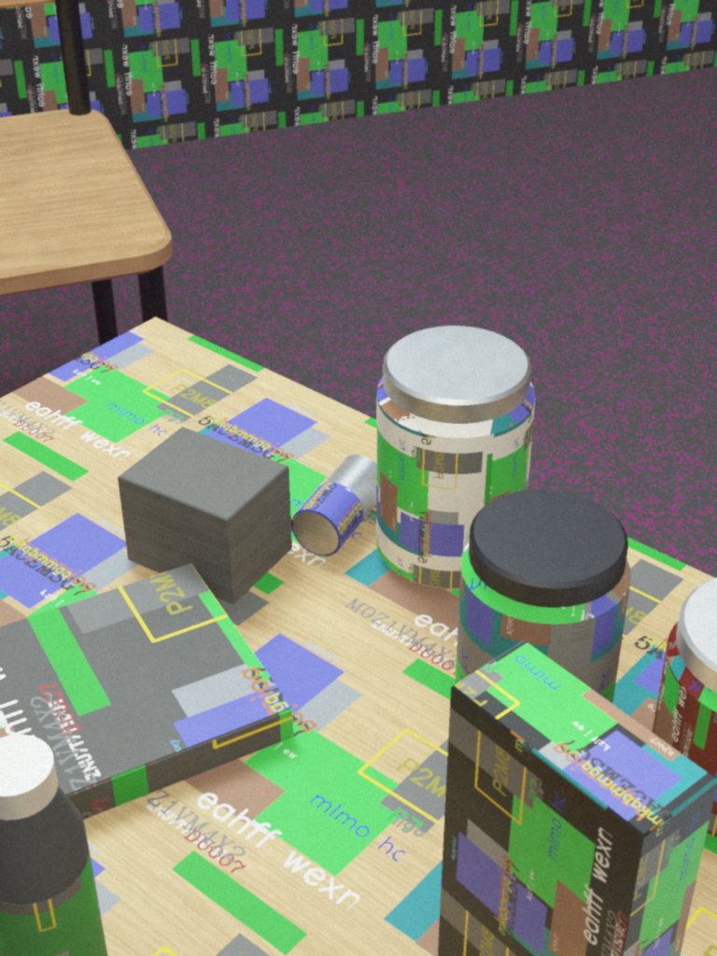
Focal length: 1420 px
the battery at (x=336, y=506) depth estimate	816 mm
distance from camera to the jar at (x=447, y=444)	739 mm
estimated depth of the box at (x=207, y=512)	764 mm
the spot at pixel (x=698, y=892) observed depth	637 mm
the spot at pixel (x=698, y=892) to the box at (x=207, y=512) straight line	314 mm
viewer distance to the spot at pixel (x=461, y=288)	2368 mm
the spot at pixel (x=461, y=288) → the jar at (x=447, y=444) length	1662 mm
